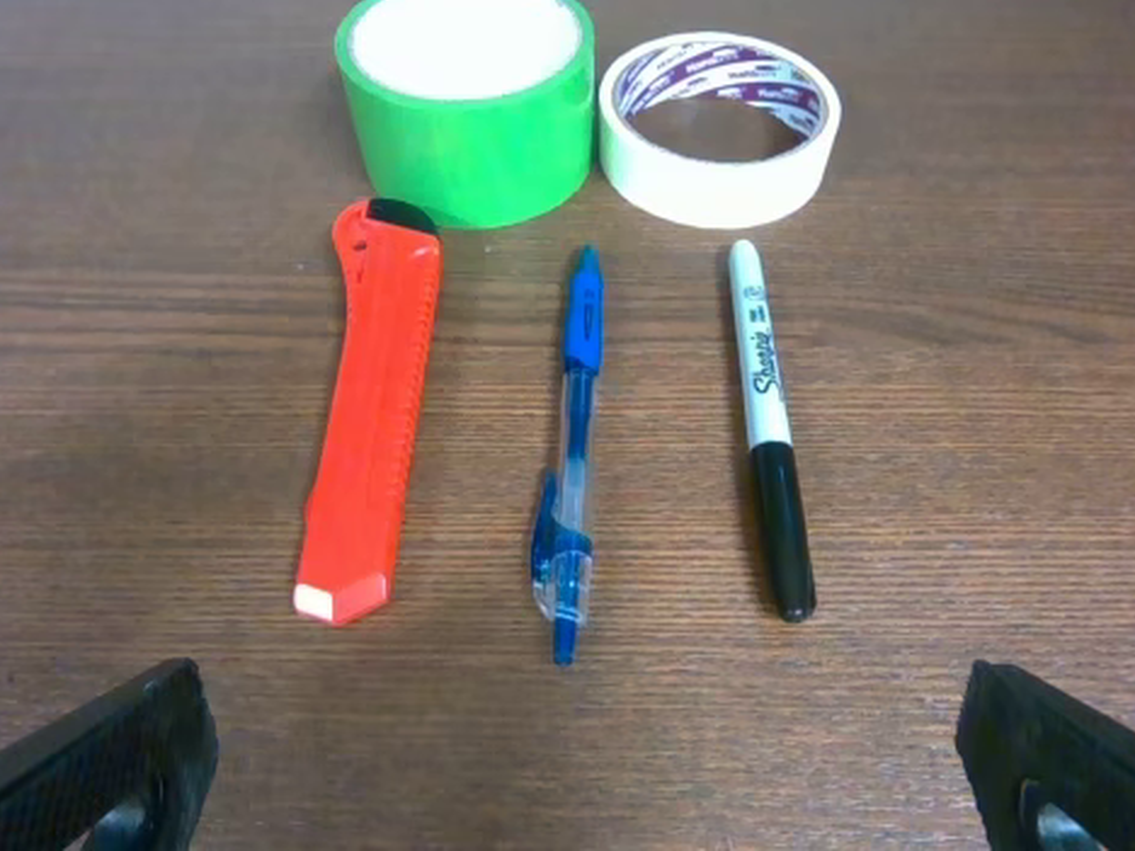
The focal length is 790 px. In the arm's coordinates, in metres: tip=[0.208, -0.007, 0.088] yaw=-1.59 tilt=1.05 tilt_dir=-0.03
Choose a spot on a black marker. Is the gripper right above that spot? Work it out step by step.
Black marker: at (779, 503)
Going straight down, the gripper lands at: (585, 824)
Error right in the picture ≈ 0.052 m
Error up in the picture ≈ 0.078 m
Picture right, in the arm's axes = (cos(yaw), sin(yaw)) = (cos(-1.59), sin(-1.59)) = (-0.019, -1.000)
Picture up, in the arm's axes = (-sin(yaw), cos(yaw)) = (1.000, -0.019)
Move = error right × picture right + error up × picture up = 0.052 × (-0.019, -1.000) + 0.078 × (1.000, -0.019) = (0.077, -0.053) m
Target = tip + move = (0.208, -0.007) + (0.077, -0.053) = (0.285, -0.060) m
Length of the move = √(0.077² + (-0.053)²) = 0.093 m
Lined up (within 0.02 m)? 0.093 ≥ 0.02, so no
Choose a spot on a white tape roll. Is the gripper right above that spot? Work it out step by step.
White tape roll: at (709, 195)
Going straight down, the gripper lands at: (585, 824)
Error right in the picture ≈ 0.041 m
Error up in the picture ≈ 0.198 m
Picture right, in the arm's axes = (cos(yaw), sin(yaw)) = (cos(-1.59), sin(-1.59)) = (-0.019, -1.000)
Picture up, in the arm's axes = (-sin(yaw), cos(yaw)) = (1.000, -0.019)
Move = error right × picture right + error up × picture up = 0.041 × (-0.019, -1.000) + 0.198 × (1.000, -0.019) = (0.197, -0.045) m
Target = tip + move = (0.208, -0.007) + (0.197, -0.045) = (0.405, -0.052) m
Length of the move = √(0.197² + (-0.045)²) = 0.202 m
Lined up (within 0.02 m)? 0.202 ≥ 0.02, so no
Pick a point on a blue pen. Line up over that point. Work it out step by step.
Blue pen: at (559, 544)
Going straight down, the gripper lands at: (585, 824)
Error right in the picture ≈ -0.008 m
Error up in the picture ≈ 0.066 m
Picture right, in the arm's axes = (cos(yaw), sin(yaw)) = (cos(-1.59), sin(-1.59)) = (-0.019, -1.000)
Picture up, in the arm's axes = (-sin(yaw), cos(yaw)) = (1.000, -0.019)
Move = error right × picture right + error up × picture up = -0.008 × (-0.019, -1.000) + 0.066 × (1.000, -0.019) = (0.066, 0.007) m
Target = tip + move = (0.208, -0.007) + (0.066, 0.007) = (0.274, 0.000) m
Length of the move = √(0.066² + 0.007²) = 0.066 m
Lined up before moving (within 0.02 m)? 0.066 ≥ 0.02, so no
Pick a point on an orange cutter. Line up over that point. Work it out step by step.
Orange cutter: at (386, 233)
Going straight down, the gripper lands at: (585, 824)
Error right in the picture ≈ -0.068 m
Error up in the picture ≈ 0.174 m
Picture right, in the arm's axes = (cos(yaw), sin(yaw)) = (cos(-1.59), sin(-1.59)) = (-0.019, -1.000)
Picture up, in the arm's axes = (-sin(yaw), cos(yaw)) = (1.000, -0.019)
Move = error right × picture right + error up × picture up = -0.068 × (-0.019, -1.000) + 0.174 × (1.000, -0.019) = (0.175, 0.065) m
Target = tip + move = (0.208, -0.007) + (0.175, 0.065) = (0.383, 0.058) m
Length of the move = √(0.175² + 0.065²) = 0.187 m
Lined up before moving (within 0.02 m)? 0.187 ≥ 0.02, so no
